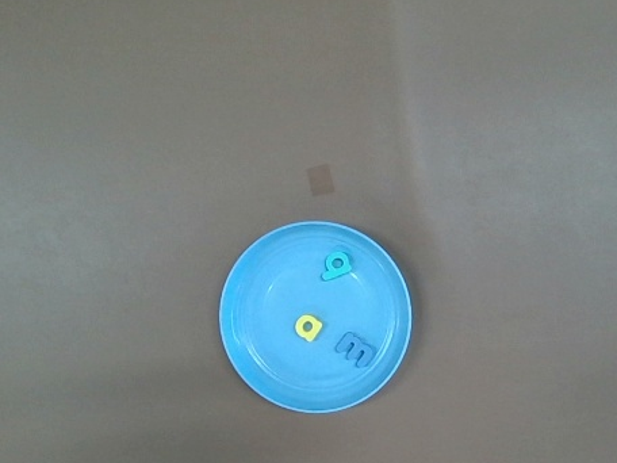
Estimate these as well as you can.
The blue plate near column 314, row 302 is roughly 19.6 cm across.
